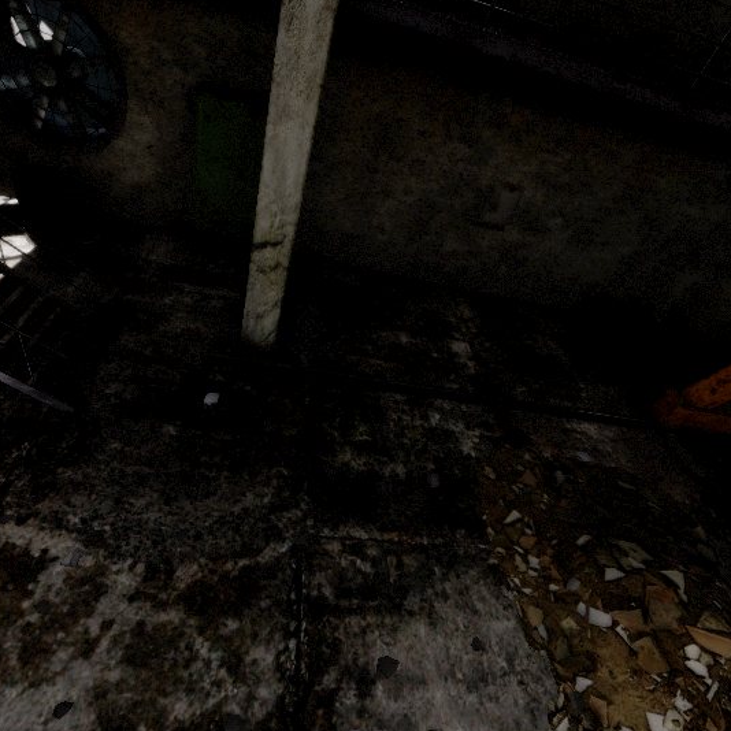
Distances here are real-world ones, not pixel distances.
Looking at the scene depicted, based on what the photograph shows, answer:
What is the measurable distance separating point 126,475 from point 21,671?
1.62 meters

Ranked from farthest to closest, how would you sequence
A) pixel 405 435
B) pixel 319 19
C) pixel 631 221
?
pixel 631 221
pixel 405 435
pixel 319 19

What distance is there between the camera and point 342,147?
7.16 meters

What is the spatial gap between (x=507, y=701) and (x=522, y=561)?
4.33ft

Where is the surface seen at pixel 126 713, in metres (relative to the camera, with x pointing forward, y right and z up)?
(2.91, -1.64, -2.37)

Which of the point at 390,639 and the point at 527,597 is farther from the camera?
the point at 527,597

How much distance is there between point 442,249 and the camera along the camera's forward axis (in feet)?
28.1

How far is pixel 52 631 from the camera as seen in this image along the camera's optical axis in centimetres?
310

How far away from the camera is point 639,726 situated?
3663 millimetres

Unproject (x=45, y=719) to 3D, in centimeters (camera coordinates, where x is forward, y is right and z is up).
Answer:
(276, -211, -232)

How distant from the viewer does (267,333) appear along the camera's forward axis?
5835mm

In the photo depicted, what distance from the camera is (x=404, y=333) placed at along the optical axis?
288 inches

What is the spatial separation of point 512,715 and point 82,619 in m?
3.47

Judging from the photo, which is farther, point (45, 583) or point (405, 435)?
point (405, 435)

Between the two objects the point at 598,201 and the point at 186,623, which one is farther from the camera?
the point at 598,201

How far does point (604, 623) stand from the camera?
4.13m

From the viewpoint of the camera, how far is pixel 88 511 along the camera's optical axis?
3783 mm

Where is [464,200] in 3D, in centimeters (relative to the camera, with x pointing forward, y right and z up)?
(796, 175, 297)

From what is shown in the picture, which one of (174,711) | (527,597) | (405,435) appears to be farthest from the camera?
(405,435)

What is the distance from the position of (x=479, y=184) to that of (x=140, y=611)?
774 cm

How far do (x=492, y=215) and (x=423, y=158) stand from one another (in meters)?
1.71

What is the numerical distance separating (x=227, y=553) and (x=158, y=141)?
641 centimetres

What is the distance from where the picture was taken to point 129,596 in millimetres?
3409
